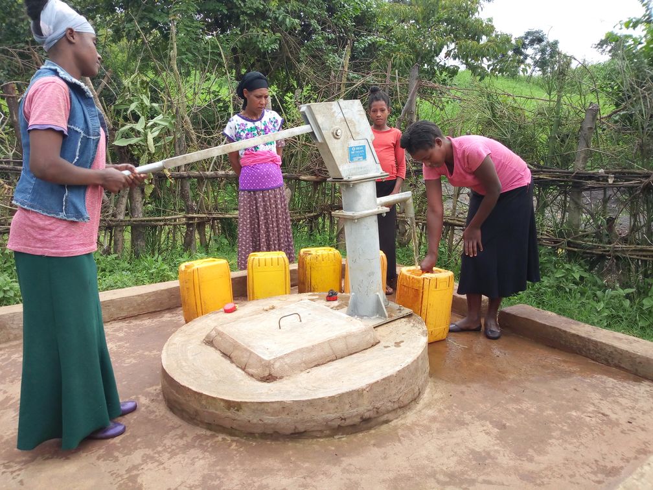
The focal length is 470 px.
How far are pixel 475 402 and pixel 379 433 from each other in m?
0.56

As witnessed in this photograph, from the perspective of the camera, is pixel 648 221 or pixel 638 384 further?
pixel 648 221

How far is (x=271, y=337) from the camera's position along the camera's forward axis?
2229 millimetres

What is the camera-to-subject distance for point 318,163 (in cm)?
535

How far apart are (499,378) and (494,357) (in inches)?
10.6

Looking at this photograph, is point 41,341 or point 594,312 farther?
point 594,312

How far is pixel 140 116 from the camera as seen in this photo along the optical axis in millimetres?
4852

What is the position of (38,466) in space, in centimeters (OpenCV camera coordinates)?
(-111, 86, 181)

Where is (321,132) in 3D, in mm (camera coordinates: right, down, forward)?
(-24, -547, 2285)

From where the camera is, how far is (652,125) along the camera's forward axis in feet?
11.4

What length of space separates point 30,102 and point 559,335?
295cm

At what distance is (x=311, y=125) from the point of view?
2273 mm

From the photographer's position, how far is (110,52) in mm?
7027

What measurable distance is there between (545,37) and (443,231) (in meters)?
2.15

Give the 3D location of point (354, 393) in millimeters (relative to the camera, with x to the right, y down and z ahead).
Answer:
(115, 620, 1966)

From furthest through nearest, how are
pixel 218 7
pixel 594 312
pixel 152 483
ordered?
pixel 218 7
pixel 594 312
pixel 152 483

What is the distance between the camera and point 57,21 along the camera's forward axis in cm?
167

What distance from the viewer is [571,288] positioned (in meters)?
3.65

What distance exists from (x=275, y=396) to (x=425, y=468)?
644 millimetres

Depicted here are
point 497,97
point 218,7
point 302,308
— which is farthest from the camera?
point 218,7

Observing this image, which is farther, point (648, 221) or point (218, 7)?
point (218, 7)

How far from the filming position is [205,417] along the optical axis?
202cm

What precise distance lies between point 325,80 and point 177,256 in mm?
3297
